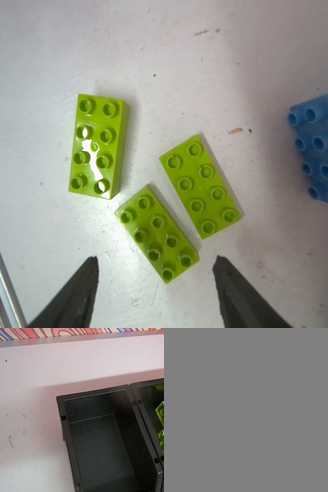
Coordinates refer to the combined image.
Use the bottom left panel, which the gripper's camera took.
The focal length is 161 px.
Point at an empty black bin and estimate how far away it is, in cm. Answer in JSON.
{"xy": [95, 394], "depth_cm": 25.0}
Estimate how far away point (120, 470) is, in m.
0.289
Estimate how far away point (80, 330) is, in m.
0.418
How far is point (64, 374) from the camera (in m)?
0.351
